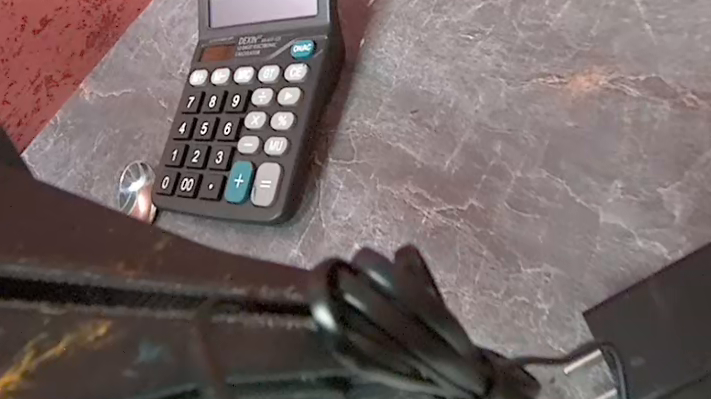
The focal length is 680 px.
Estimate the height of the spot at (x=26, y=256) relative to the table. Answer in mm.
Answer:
About 206 mm.
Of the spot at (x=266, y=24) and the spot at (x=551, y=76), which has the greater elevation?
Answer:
The spot at (x=266, y=24).
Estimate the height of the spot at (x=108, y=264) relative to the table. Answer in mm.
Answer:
About 198 mm.
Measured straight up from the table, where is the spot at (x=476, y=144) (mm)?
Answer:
About 0 mm.
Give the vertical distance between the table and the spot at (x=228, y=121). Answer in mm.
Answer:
About 23 mm.
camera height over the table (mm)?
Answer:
About 259 mm.
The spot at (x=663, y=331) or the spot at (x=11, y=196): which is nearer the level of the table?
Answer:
The spot at (x=663, y=331).
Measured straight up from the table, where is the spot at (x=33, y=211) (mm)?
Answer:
About 205 mm.
